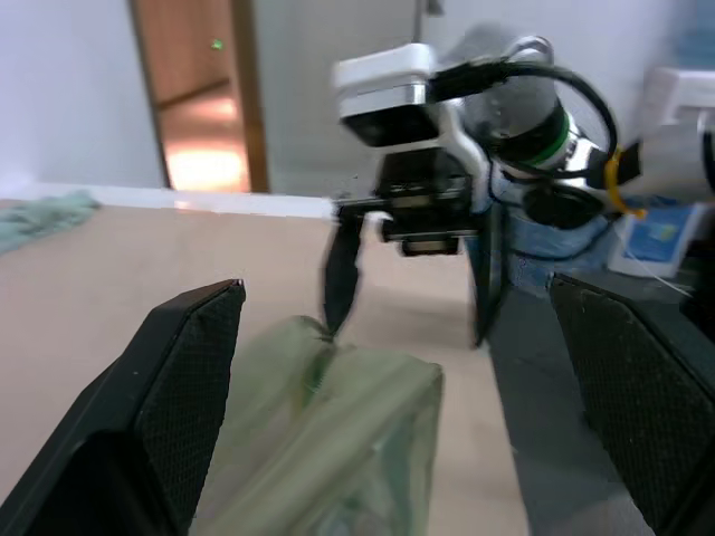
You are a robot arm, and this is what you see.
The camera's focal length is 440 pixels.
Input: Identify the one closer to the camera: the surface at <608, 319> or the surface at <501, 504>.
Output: The surface at <608, 319> and the surface at <501, 504> differ in depth, and the closer of them is the surface at <608, 319>.
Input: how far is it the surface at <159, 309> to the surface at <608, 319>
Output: distance from the surface at <159, 309> to the surface at <608, 319> is roughly 8.0 centimeters
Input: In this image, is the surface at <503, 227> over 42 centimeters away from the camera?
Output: No
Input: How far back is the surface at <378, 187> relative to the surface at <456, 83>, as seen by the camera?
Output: From the viewpoint, the surface at <378, 187> is farther than the surface at <456, 83> by approximately 5.4 centimeters.
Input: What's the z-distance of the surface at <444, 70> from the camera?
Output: The surface at <444, 70> sits 21.2 centimeters from the camera.
